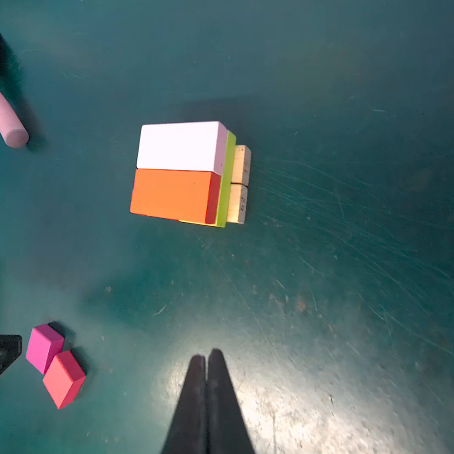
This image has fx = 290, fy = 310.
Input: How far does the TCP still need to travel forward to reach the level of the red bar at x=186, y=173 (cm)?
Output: 10.8
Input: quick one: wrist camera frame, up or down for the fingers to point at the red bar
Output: up
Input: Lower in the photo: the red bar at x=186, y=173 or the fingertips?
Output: the fingertips
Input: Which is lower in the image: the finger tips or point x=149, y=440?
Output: point x=149, y=440
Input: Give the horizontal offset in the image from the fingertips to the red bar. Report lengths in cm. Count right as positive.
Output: -0.6
